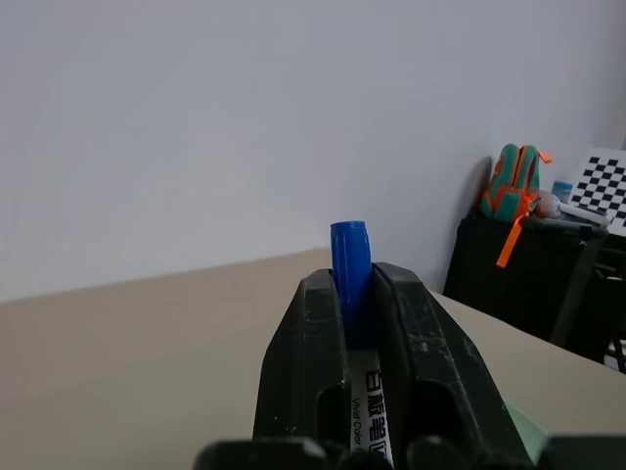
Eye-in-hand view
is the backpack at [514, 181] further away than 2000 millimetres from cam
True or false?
False.

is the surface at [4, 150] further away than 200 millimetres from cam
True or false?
True.

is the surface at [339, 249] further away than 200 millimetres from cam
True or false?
False.

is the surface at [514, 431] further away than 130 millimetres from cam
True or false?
False.

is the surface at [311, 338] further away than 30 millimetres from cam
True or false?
True.

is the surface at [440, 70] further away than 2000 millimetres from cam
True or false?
False.

